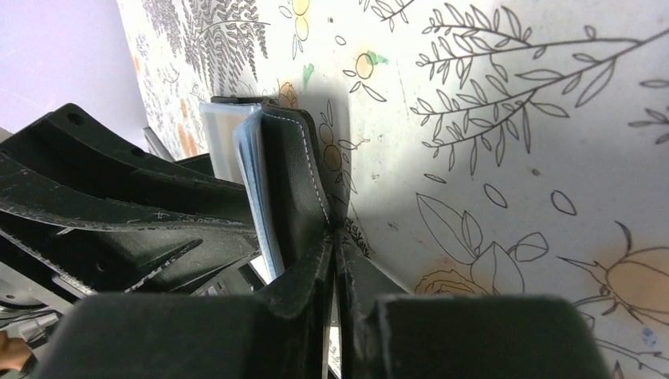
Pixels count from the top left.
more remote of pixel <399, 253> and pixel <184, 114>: Pixel <184, 114>.
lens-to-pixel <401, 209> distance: 115 mm.
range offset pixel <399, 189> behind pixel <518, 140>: 37 mm.
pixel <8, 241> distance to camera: 149 mm.
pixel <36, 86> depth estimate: 553 mm.
